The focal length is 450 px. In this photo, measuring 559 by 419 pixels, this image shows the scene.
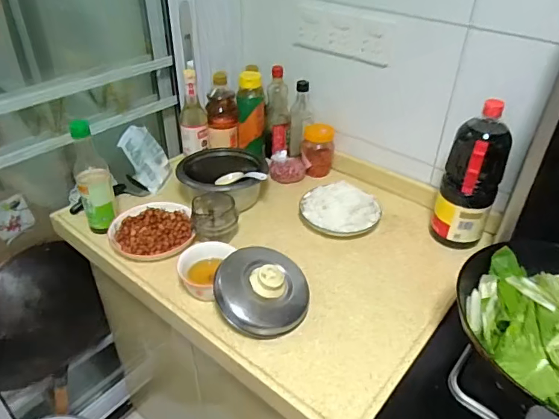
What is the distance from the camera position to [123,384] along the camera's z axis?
142.1 cm

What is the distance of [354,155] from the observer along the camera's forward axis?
113.1cm

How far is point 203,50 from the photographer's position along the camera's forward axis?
114.1 cm

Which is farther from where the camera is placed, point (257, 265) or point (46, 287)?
point (46, 287)

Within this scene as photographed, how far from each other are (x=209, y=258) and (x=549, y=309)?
0.550 meters

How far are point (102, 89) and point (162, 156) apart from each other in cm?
20.1

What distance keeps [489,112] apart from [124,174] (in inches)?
32.68

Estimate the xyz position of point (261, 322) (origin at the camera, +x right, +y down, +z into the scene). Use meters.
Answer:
(-0.030, 0.186, 0.741)

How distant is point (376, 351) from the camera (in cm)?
72.0

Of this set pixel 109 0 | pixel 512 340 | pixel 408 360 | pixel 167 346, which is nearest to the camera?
pixel 512 340

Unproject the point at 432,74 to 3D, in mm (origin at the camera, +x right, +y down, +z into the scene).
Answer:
(316, -277, 924)

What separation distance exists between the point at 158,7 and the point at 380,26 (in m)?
0.508

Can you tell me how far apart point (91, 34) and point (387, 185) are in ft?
4.238

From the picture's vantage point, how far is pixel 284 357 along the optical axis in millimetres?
709

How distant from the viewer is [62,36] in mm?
1621

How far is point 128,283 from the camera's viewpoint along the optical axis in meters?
0.875

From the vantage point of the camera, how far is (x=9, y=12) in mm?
1052

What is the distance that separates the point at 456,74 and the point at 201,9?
61.5cm

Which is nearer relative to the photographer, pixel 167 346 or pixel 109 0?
pixel 167 346

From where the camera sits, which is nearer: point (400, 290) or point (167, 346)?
point (400, 290)

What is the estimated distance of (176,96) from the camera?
1.173m

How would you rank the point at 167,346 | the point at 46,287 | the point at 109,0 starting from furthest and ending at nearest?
the point at 109,0, the point at 167,346, the point at 46,287

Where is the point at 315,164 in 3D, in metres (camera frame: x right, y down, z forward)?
(0.090, -0.113, 1.122)
